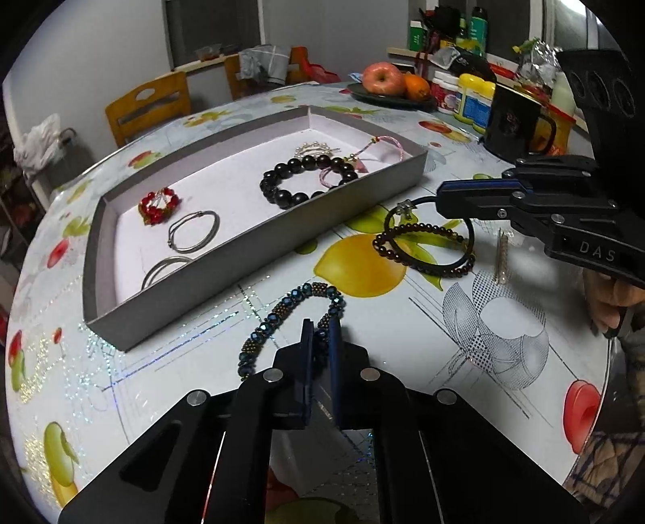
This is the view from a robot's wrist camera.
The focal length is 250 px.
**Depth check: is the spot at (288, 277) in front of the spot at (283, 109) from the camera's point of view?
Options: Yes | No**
Yes

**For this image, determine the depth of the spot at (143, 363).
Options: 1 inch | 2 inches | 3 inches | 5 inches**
5 inches

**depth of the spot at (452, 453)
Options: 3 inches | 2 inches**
2 inches

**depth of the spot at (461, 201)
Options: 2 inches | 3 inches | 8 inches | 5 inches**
5 inches

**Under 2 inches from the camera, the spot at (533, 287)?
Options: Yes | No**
No

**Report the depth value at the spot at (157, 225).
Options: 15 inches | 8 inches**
8 inches

